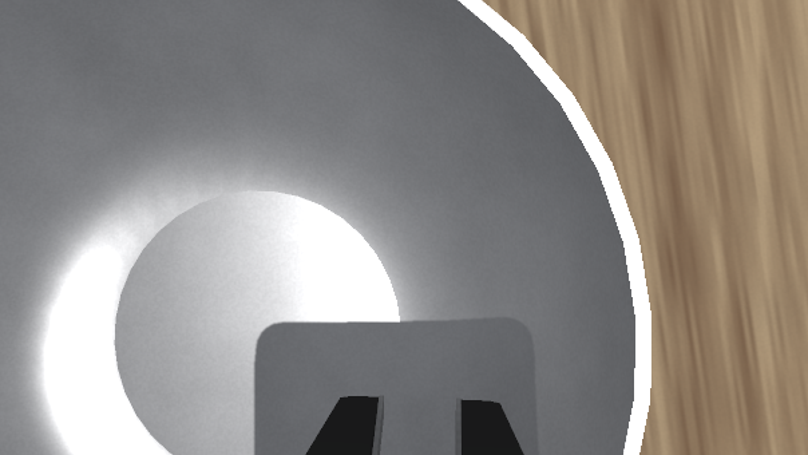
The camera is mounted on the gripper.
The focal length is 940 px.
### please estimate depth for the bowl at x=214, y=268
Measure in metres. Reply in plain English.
The camera is 0.238 m from the bowl.

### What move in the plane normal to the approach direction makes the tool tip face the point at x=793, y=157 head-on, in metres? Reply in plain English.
I'd say 0.088 m right and 0.016 m up.

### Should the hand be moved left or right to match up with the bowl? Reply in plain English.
Looks like left.

